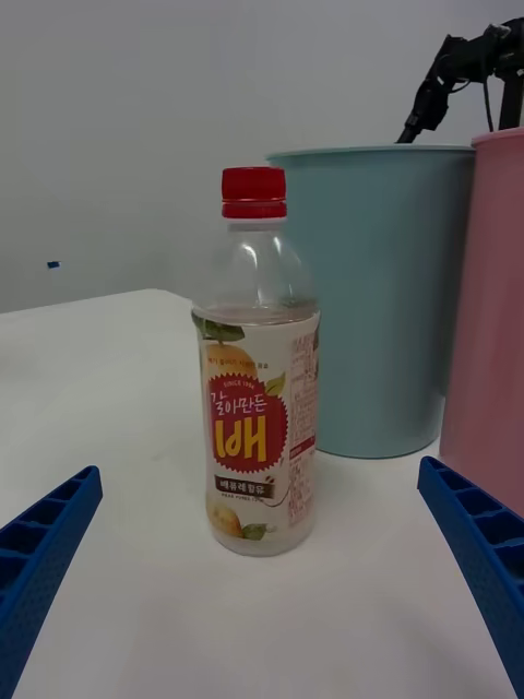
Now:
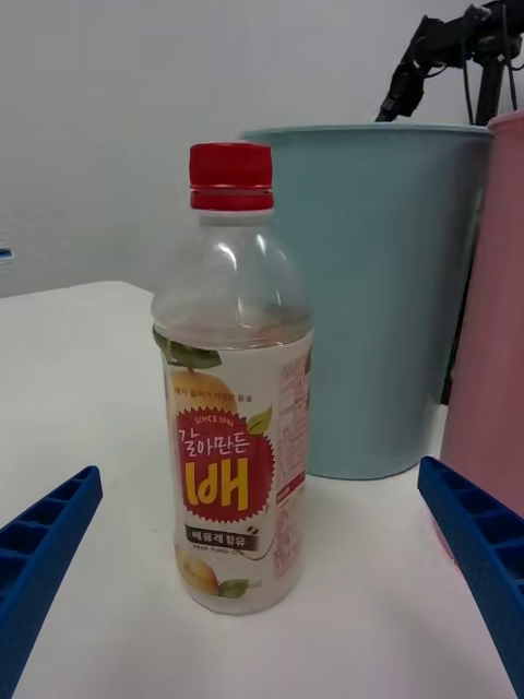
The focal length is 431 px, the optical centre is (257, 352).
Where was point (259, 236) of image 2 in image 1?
[275, 239]
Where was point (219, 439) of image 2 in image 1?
[243, 400]
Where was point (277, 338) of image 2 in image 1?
[289, 316]
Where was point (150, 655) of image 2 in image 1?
[184, 582]
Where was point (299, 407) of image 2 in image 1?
[309, 377]
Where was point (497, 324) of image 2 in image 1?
[478, 311]
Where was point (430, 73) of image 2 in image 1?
[454, 88]
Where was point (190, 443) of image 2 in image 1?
[219, 404]
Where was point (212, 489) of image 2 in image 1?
[237, 443]
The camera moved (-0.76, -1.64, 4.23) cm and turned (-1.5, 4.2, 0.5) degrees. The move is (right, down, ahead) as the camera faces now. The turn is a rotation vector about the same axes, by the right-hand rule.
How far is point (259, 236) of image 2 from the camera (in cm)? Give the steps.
In image 1: (275, 239)
Lens distortion: small
Without the rotation = (275, 239) rotated by (1.5, -4.2, -0.5) degrees = (242, 227)
Parallax in x = 242 - 259 = -17 px
Pixels from centre = 242 - 257 = -15 px
Depth = (focal length × move right - pixels from centre × move ahead) / parallax = (431 × (-0.76) - (-15) × 4.23) / (-17) = (-327.56 - (-63.45)) / (-17) = -264.11 / (-17) = 15.5 cm
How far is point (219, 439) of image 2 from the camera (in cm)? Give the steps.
In image 1: (243, 400)
Lens distortion: small
Without the rotation = (243, 400) rotated by (1.5, -4.2, -0.5) degrees = (212, 389)
Parallax in y = 389 - 439 = -50 px
Pixels from centre = 389 - 352 = 37 px
Depth = (focal length × move down - pixels from centre × move ahead) / parallax = (431 × (-1.64) - 37 × 4.23) / (-50) = (-706.84 - 156.51) / (-50) = -863.35 / (-50) = 17.3 cm
